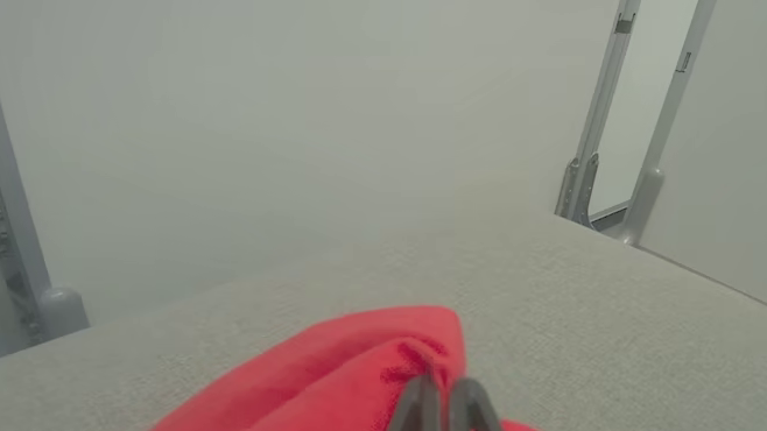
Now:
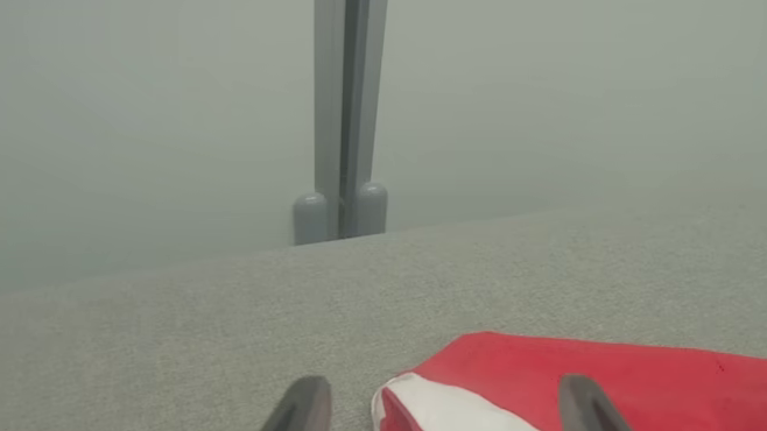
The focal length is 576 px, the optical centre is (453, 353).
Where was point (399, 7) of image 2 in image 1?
[15, 94]
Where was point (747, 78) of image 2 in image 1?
[452, 109]
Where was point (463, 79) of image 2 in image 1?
[130, 158]
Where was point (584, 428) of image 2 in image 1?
moved
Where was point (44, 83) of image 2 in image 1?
out of view
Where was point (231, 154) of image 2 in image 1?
out of view
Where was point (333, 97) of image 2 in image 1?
out of view
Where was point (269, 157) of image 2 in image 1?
out of view
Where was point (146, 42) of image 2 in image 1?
out of view
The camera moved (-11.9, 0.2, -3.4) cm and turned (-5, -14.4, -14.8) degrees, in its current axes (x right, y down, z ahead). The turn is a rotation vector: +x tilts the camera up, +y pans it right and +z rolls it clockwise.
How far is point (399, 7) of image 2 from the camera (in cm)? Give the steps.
Same point in image 1: (15, 94)
Lens distortion: too large to triangulate
Depth by eye: about 54.9 cm
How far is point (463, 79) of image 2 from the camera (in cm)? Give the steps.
Same point in image 1: (130, 158)
Lens distortion: small
With the camera's turn undone = (130, 158) rotated by (5, 14.4, 14.8) degrees = (351, 66)
Parallax in x = 351 - 463 = -112 px
Pixels from centre = 351 - 453 = -102 px
Depth = (focal length * move right - pixels from centre * move ahead) / parallax = (576 * (-11.9) - (-102) * (-3.4)) / (-112) = (-6854.4 - 346.8) / (-112) = -7201.2 / (-112) = 64.3 cm
